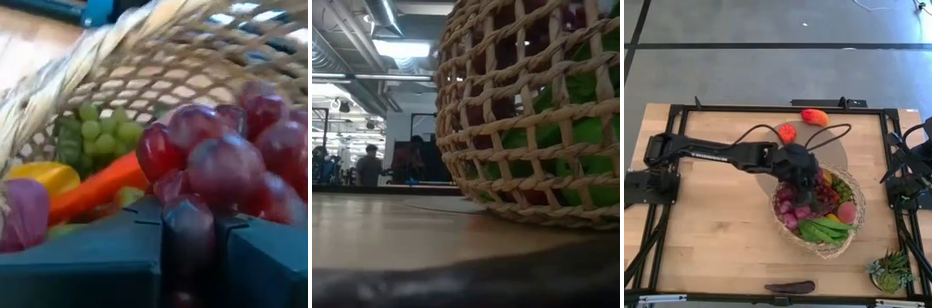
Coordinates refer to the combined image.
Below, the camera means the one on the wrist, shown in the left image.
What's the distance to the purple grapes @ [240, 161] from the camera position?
About 0.085m.

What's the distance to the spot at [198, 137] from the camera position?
About 0.097m.

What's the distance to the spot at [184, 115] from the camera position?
About 0.101m.

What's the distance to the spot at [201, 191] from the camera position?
About 0.087m.

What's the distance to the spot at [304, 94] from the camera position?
About 0.226m.

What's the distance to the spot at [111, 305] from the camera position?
About 0.037m.

